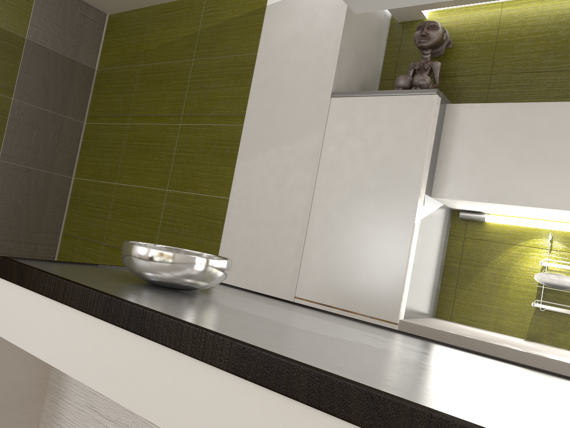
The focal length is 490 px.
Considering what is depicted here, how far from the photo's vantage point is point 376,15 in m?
2.71

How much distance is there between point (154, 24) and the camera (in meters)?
3.36

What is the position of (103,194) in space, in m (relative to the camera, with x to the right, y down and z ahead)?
(-1.25, -0.13, 3.40)

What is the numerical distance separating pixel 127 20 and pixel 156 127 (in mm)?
973

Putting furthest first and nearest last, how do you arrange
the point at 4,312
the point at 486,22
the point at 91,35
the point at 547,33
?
the point at 91,35, the point at 486,22, the point at 547,33, the point at 4,312

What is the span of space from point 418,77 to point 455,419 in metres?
2.05

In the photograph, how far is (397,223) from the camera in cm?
214

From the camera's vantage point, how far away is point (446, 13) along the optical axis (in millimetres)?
2658

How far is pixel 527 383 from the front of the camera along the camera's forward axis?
0.95 meters

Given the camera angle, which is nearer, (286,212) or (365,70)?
(286,212)

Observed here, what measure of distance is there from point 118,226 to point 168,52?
1.18 metres

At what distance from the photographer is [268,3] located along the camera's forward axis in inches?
110

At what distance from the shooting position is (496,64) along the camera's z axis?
2463 millimetres

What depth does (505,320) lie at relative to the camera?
226 cm

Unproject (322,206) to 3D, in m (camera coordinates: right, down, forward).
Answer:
(0.18, -0.04, 2.37)

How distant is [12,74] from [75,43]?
0.52m

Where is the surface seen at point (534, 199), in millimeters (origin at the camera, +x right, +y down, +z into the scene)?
(989, -59, 1961)

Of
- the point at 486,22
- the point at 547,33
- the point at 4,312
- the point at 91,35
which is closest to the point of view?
the point at 4,312

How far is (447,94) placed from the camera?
2.58 metres

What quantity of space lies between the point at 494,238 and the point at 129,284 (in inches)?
68.9

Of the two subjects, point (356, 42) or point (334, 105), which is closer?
point (334, 105)

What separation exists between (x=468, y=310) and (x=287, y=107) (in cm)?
135

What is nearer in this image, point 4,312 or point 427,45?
point 4,312
